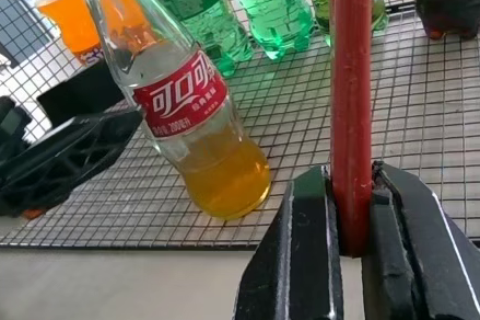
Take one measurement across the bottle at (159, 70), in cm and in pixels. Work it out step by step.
Actual size ≈ 4.7 cm
Edges: (124, 91), (198, 47)
Size in the image = √((198 - 124)² + (91 - 47)²) = 86 px
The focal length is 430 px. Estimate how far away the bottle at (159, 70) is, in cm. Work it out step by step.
Depth = focal length · actual size / size in the image = 430 · 4.7 / 86 = 23.5 cm
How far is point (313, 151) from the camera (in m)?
0.30
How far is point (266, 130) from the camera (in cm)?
34.3
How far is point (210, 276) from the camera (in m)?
0.26
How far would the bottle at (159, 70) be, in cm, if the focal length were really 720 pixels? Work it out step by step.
Depth = focal length · actual size / size in the image = 720 · 4.7 / 86 = 39.3 cm
